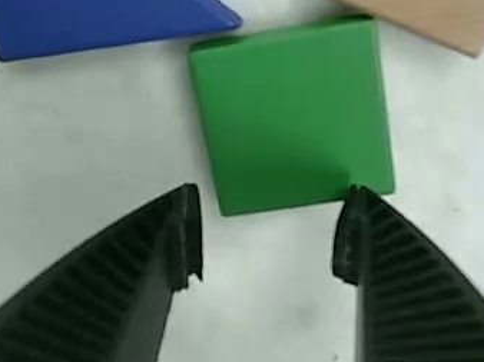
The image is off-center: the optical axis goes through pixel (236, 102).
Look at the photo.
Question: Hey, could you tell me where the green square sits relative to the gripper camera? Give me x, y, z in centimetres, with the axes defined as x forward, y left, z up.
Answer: (12.2, -1.0, 0.0)

